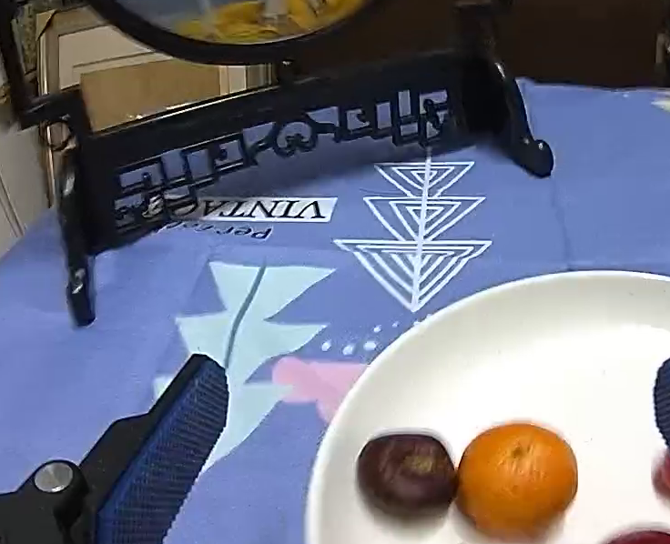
measured depth of the spot at (259, 158) = 43.1cm.
measured depth of the spot at (574, 416) = 24.0cm.
measured depth of the spot at (153, 138) = 39.0cm.
measured depth of the spot at (426, 125) = 46.6cm.
measured depth of the spot at (313, 395) = 28.5cm.
measured depth of the spot at (314, 377) = 29.5cm.
depth to the spot at (390, 358) = 24.9cm.
